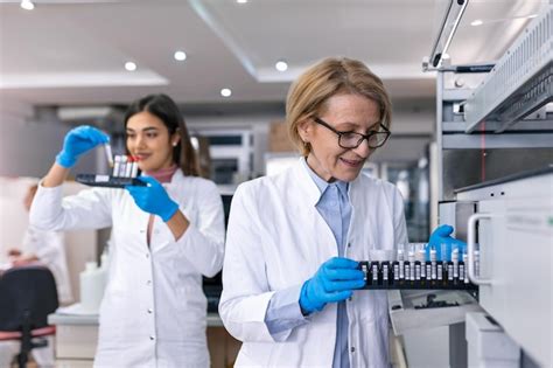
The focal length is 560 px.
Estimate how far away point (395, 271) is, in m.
0.941
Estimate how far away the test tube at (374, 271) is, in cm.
95.4
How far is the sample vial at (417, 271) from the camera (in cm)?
93.9
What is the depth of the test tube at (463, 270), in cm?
92.1
